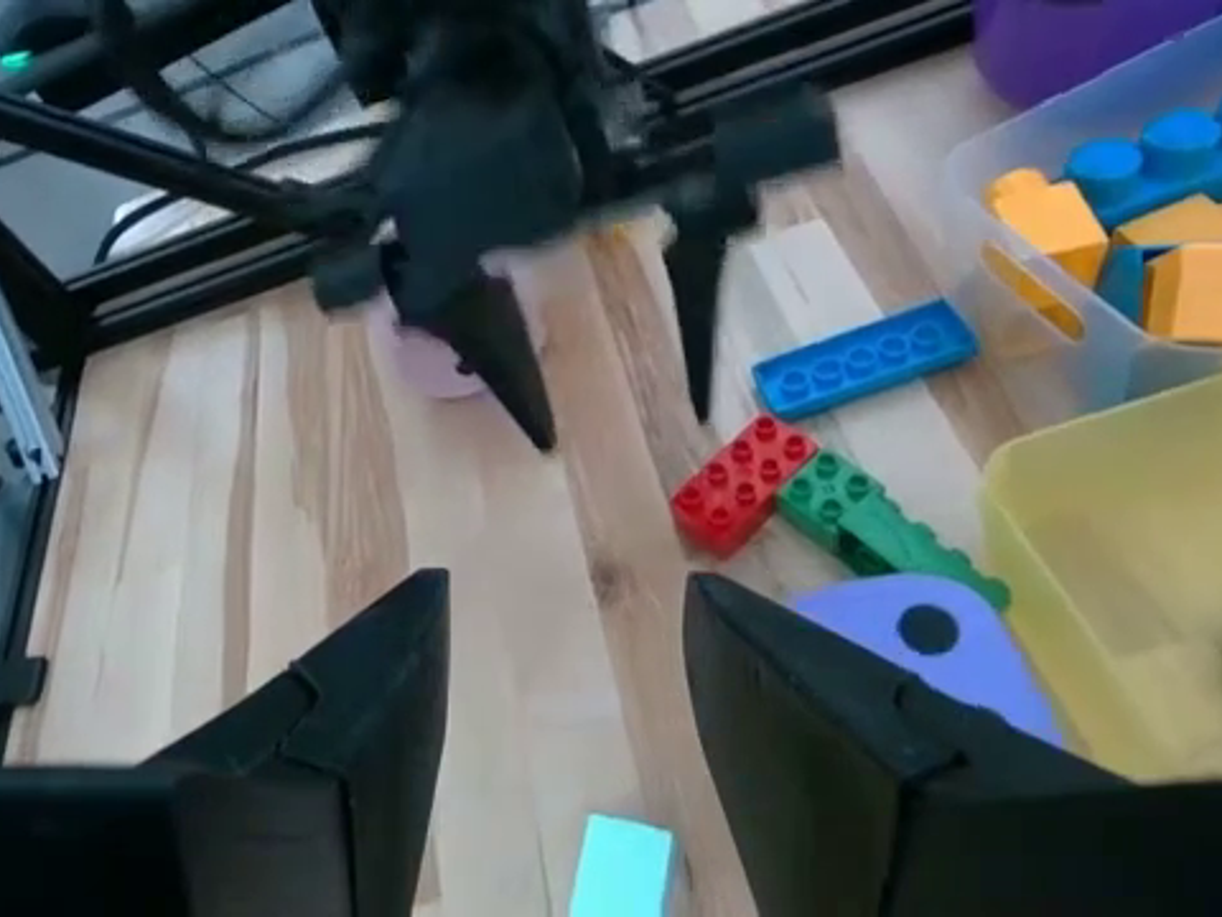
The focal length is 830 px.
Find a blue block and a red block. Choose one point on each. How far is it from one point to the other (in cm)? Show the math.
Blue block: at (917, 342), depth ≈ 38.4 cm
Red block: at (726, 495), depth ≈ 36.6 cm
Gap across the image ≈ 11.8 cm
Depth gap = 38.4 - 36.6 = 1.8 cm
Total distance = √(gap across the image² + depth gap²) = √(11.8² + 1.8²) = 11.9 cm
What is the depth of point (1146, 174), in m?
0.355
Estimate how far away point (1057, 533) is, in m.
0.330
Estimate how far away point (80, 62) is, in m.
0.753
